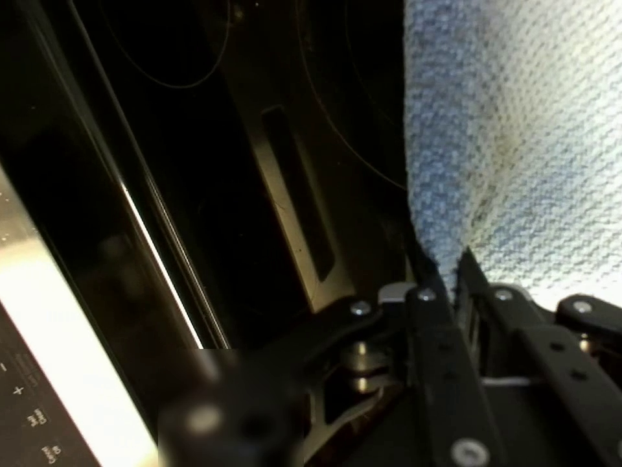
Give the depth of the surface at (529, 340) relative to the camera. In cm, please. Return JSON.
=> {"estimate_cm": 9.9}
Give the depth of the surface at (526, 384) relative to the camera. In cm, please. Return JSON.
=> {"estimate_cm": 9.4}
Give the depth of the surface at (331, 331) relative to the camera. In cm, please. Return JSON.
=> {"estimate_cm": 11.4}
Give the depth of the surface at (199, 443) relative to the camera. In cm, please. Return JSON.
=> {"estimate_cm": 8.2}
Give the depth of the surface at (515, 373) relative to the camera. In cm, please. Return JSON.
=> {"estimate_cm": 10.5}
